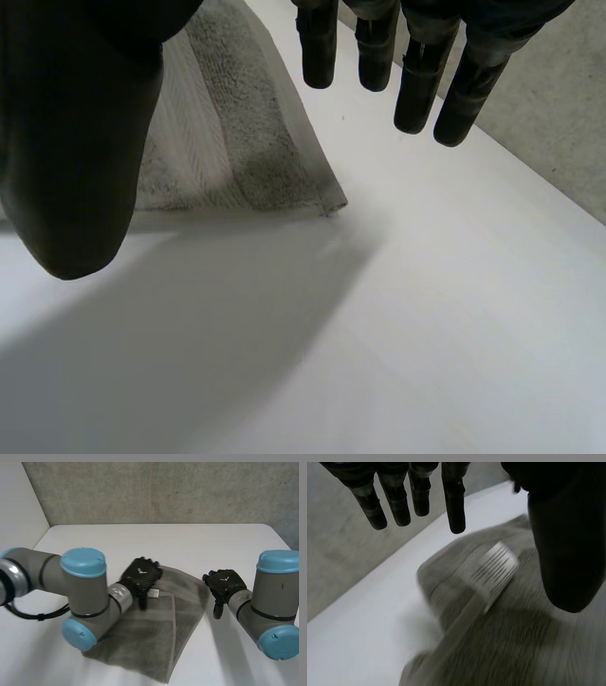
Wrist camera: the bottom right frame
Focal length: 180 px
The camera sees the spot at pixel (366, 645) at a depth of 31 cm.
The distance from the camera to the spot at pixel (307, 536) minus the distance to the spot at pixel (330, 657) comes out to 17 cm.
Measured from the camera, the farther of the spot at pixel (343, 626) and the spot at pixel (418, 527) is the spot at pixel (418, 527).
The range from the camera to the spot at pixel (340, 520) is 55 cm.
A straight line from the spot at pixel (330, 657) to the spot at pixel (340, 520) would be 40 cm long.
From where the picture was taken, the spot at pixel (349, 659) is about 30 cm away.
The distance from the spot at pixel (418, 527) to the spot at pixel (349, 659) is 54 cm.
